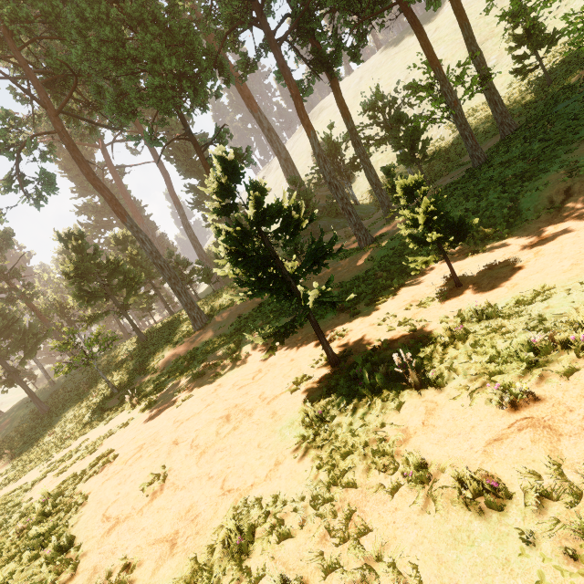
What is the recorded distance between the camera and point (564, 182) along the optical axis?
1055cm

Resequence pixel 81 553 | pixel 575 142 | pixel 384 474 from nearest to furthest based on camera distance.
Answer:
pixel 384 474 < pixel 81 553 < pixel 575 142

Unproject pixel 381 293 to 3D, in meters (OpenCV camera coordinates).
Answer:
(3.67, 0.06, 11.92)

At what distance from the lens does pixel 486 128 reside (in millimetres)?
25000

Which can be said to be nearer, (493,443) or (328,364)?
(493,443)

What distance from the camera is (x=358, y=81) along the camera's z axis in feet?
219

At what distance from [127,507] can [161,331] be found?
20.9m

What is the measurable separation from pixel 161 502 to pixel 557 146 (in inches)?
768

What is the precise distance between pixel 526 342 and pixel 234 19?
20.9m

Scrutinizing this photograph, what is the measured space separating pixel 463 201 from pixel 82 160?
76.8 ft

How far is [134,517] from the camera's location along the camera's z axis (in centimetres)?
600

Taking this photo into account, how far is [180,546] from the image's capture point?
4.95m

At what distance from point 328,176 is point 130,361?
20.5 meters

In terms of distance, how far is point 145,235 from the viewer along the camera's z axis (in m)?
20.3

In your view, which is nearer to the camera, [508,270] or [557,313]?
[557,313]

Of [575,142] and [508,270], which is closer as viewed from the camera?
[508,270]

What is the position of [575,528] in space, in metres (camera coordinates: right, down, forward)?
(2.55, 2.13, 2.63)

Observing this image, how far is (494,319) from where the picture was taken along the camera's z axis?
6082 mm

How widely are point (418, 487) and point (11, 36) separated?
3132 cm

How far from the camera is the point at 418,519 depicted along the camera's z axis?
3512mm

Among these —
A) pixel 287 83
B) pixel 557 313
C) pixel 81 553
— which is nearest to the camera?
pixel 557 313

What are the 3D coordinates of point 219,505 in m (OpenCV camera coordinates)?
(-1.33, 3.92, 5.36)

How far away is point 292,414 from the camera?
6934mm
